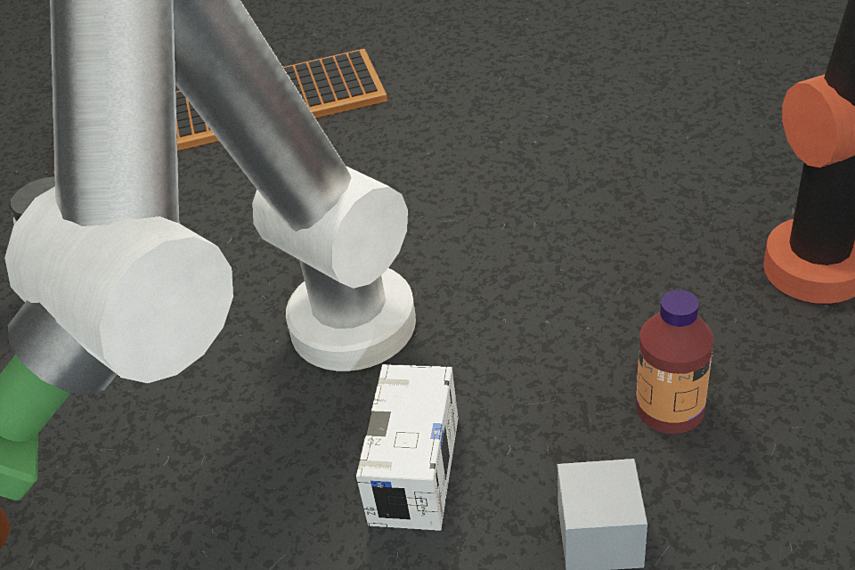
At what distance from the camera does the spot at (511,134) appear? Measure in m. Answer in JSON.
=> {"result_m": 1.247}
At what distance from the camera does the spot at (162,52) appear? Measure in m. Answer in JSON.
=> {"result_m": 0.628}
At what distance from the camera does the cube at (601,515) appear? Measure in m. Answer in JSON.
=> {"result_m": 0.758}
